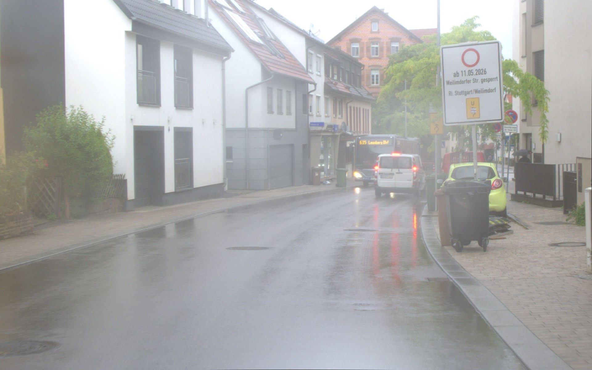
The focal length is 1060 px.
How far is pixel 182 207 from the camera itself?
34.8m

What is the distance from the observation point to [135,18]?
31377 mm

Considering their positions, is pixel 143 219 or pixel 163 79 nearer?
pixel 143 219

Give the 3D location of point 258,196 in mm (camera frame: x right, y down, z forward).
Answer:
(-1480, 624, 44281)

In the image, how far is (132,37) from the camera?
3144 cm

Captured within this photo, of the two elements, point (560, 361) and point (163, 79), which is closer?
point (560, 361)

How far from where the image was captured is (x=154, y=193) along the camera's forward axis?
114 ft

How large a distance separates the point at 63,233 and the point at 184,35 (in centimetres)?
1385

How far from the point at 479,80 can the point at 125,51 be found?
13.7 m

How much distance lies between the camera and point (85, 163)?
89.3 feet

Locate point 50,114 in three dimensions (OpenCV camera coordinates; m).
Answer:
(-6.43, -1.74, 27.87)

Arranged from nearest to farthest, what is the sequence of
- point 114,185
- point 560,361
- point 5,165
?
point 560,361 → point 5,165 → point 114,185

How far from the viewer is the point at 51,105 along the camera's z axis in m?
32.0

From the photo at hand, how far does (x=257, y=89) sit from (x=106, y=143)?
900 inches

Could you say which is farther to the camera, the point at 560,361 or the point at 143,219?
the point at 143,219

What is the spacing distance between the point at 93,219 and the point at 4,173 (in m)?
6.33

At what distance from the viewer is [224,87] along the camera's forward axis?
4165cm

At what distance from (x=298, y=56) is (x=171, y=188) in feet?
85.2

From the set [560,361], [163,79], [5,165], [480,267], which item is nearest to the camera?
[560,361]

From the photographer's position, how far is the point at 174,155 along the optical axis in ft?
116

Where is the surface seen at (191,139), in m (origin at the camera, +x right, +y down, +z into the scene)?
(-3.69, -1.49, 37.88)

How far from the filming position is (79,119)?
31840 mm

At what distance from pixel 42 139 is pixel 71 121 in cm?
89
